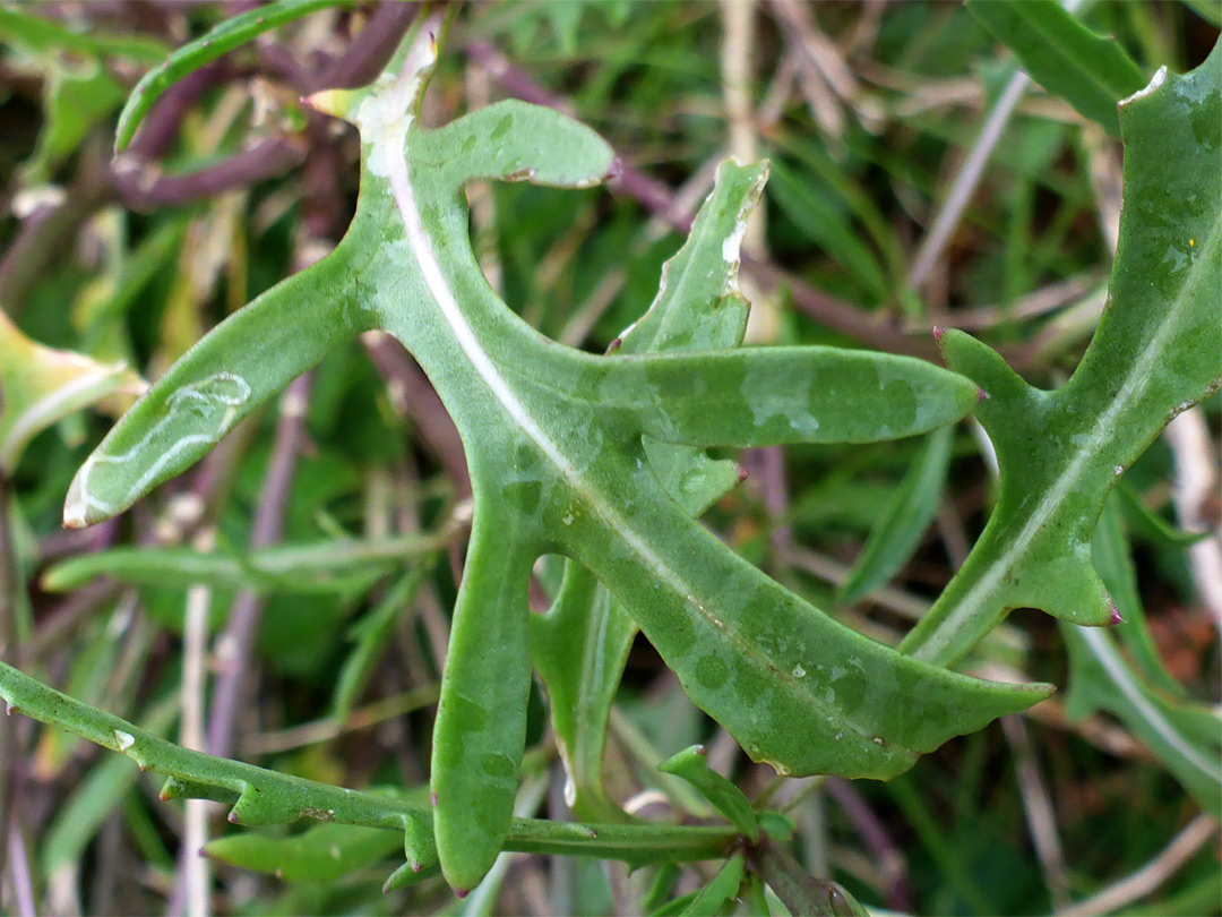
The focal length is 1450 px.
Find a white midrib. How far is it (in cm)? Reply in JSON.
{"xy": [518, 408], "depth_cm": 7.7}
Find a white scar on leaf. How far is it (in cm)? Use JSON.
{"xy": [177, 405], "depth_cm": 7.7}
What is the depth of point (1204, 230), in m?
0.076
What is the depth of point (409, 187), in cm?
8.4
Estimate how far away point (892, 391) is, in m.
0.069
